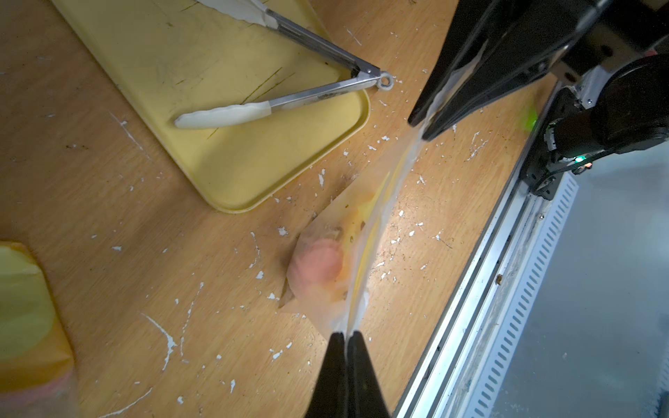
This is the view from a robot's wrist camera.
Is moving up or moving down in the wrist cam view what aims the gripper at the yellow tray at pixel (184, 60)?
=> up
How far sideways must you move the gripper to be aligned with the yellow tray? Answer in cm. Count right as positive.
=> -16.7
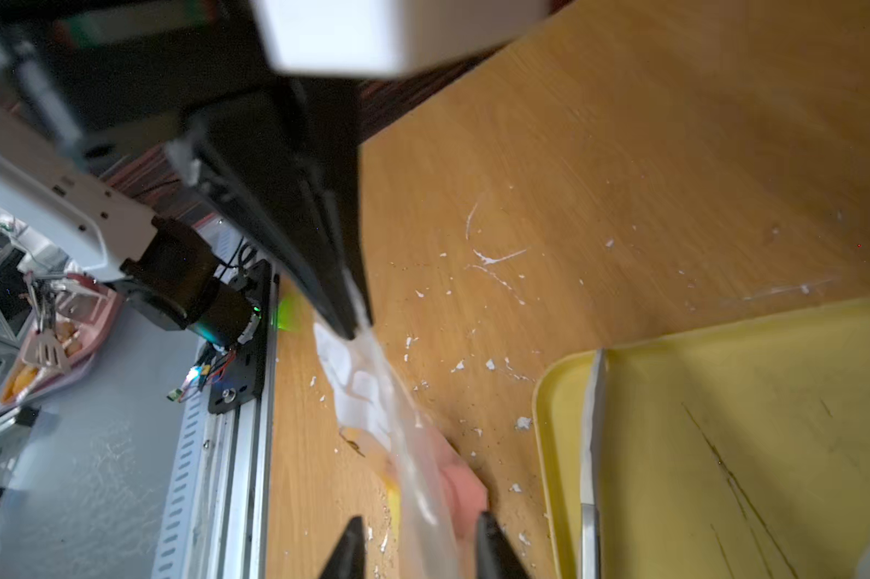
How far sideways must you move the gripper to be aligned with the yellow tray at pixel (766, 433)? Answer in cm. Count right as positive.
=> 18.4
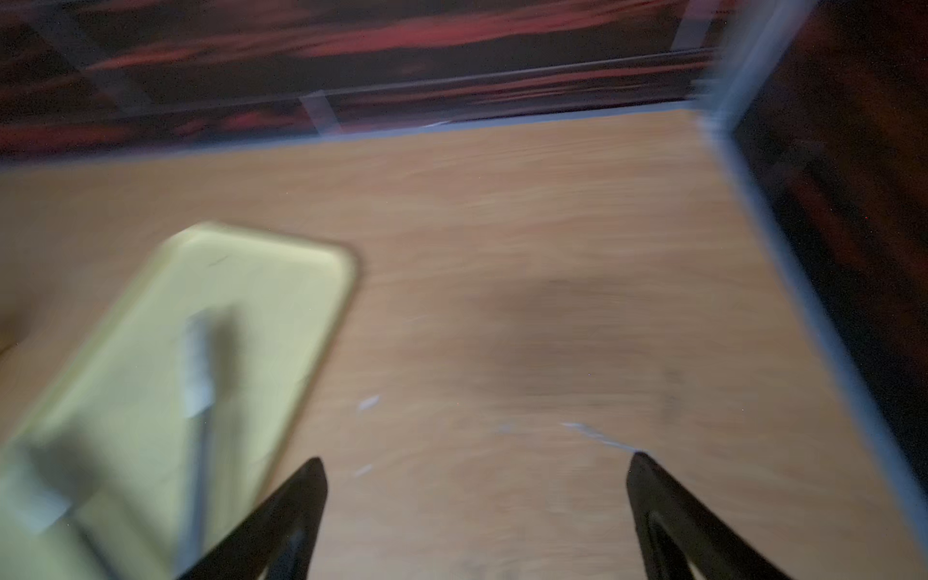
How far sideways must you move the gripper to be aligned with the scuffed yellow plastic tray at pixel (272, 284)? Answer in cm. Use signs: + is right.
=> -19.6
